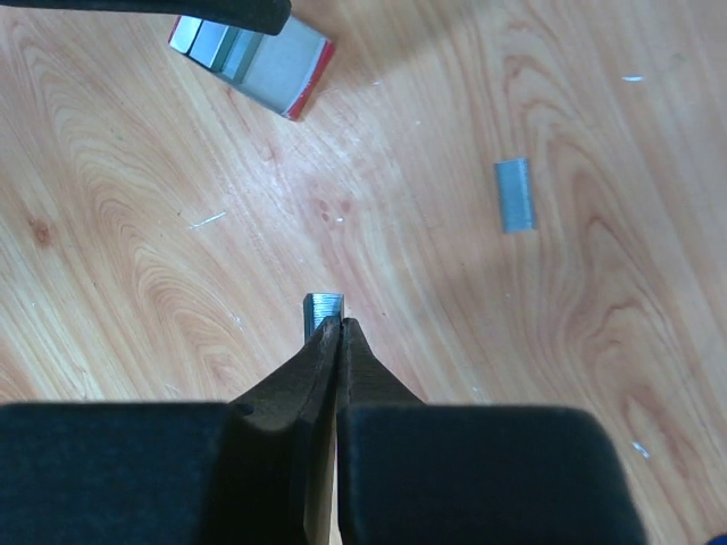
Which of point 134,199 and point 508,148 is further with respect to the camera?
point 134,199

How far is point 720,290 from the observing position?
185mm

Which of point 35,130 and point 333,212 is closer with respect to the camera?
point 333,212

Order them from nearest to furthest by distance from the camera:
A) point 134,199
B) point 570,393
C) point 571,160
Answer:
point 571,160, point 570,393, point 134,199

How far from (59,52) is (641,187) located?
0.930ft

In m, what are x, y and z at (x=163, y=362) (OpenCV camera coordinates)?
(-0.112, 0.053, 0.249)

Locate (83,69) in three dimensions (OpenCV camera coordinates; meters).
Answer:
(-0.140, -0.101, 0.222)

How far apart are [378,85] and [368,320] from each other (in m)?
0.11

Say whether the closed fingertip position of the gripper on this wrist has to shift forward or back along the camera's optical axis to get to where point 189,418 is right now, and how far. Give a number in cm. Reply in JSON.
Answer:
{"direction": "back", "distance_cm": 11.6}

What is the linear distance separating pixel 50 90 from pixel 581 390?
305mm

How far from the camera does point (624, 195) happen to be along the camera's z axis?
0.18 m

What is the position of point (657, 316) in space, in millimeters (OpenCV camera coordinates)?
(130, 21, 192)

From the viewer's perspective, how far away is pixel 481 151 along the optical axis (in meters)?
0.19

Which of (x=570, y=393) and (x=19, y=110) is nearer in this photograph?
(x=570, y=393)

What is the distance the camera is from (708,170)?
0.18m

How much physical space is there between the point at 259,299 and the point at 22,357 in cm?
16.6

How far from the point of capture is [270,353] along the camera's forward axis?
23.4 cm

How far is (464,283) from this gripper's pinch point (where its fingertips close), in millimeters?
80

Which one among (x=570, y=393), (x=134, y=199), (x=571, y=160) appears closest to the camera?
(x=571, y=160)

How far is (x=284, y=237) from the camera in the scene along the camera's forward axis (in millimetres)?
219

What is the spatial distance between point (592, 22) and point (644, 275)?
0.350 feet

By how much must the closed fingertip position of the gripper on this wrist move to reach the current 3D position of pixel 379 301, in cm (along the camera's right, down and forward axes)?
(1.6, -0.4, 6.7)

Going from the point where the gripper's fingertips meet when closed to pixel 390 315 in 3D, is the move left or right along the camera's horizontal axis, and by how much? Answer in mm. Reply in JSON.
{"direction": "right", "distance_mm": 21}

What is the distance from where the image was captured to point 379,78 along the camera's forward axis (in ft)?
0.64

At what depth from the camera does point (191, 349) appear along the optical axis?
0.24 metres

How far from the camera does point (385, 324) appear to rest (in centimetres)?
21.8
